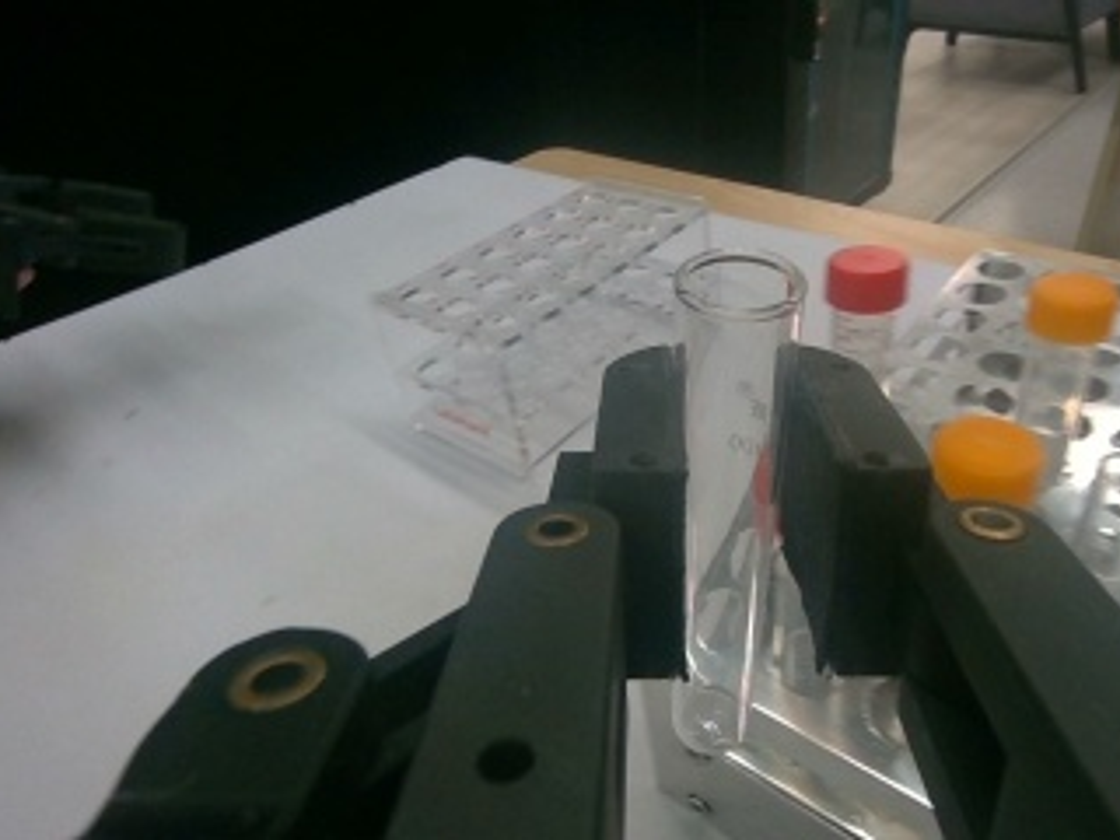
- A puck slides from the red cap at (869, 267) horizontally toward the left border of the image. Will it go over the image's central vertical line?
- Yes.
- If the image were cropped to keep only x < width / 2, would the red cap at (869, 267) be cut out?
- Yes.
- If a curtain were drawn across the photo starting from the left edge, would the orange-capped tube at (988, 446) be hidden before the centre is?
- No.
